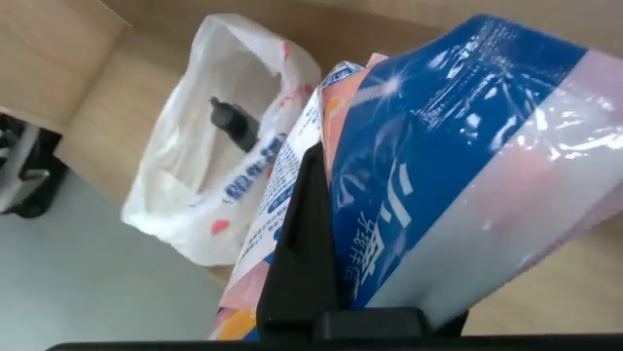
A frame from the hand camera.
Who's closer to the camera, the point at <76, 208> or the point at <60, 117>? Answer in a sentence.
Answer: The point at <76, 208> and the point at <60, 117> differ in depth, and the closer of them is the point at <60, 117>.
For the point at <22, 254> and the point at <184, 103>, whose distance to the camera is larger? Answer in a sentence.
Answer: Of the point at <22, 254> and the point at <184, 103>, the one sitting further away is the point at <22, 254>.
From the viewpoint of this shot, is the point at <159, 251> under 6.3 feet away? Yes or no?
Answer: yes
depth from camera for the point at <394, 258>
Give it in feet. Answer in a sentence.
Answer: The photo places the point at <394, 258> at a depth of 0.2 feet.
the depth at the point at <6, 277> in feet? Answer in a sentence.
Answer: The camera's distance to the point at <6, 277> comes out to 5.6 feet.
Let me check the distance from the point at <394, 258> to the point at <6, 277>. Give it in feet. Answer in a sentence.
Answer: Measured in 3D, the distance from the point at <394, 258> to the point at <6, 277> is 8.0 feet.
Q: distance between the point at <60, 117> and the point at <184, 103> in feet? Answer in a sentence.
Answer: The point at <60, 117> and the point at <184, 103> sit about 1.3 feet from each other.
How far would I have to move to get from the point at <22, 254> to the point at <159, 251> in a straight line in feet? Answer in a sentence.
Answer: As the crow flies, the point at <22, 254> to the point at <159, 251> is 3.1 feet.
